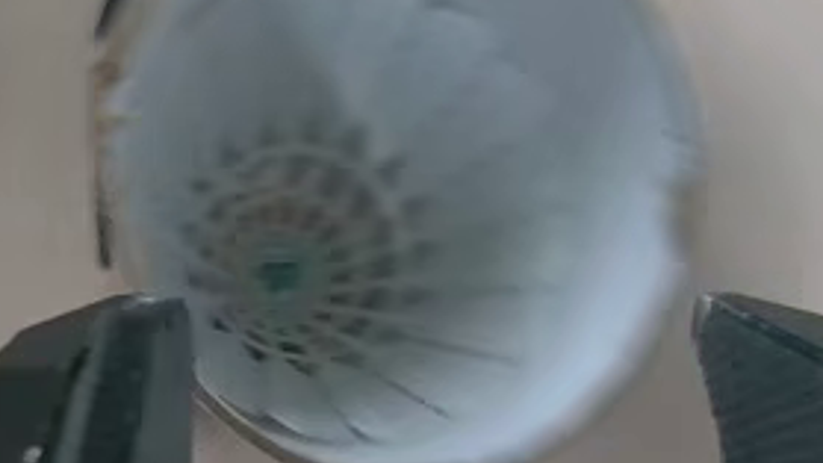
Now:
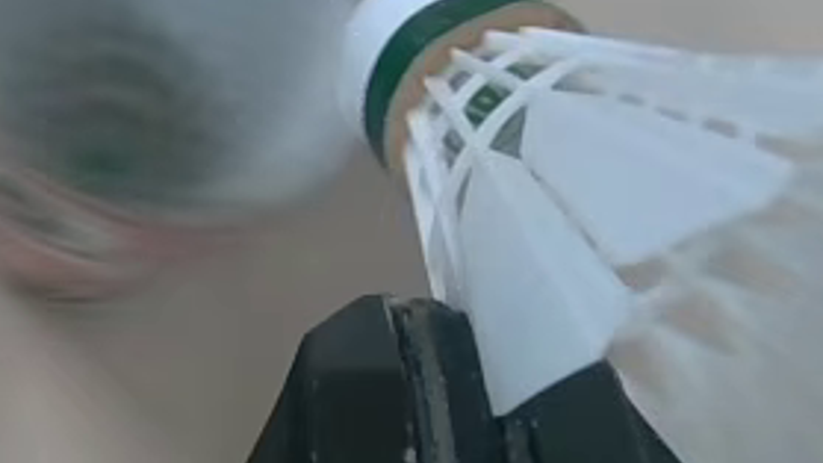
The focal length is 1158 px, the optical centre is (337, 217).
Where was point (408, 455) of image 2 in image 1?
on the gripper
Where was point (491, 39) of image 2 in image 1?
moved
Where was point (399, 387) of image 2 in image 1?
on the gripper
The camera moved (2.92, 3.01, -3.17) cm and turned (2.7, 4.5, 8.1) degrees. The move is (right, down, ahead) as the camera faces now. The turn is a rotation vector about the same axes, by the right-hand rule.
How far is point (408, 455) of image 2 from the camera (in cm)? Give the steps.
Same point in image 1: it moves with the camera, so can't triangulate
Estimated depth ~ 6.7 cm
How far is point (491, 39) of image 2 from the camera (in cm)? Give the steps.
Same point in image 1: it moved, so can't triangulate
Estimated depth ~ 10.9 cm
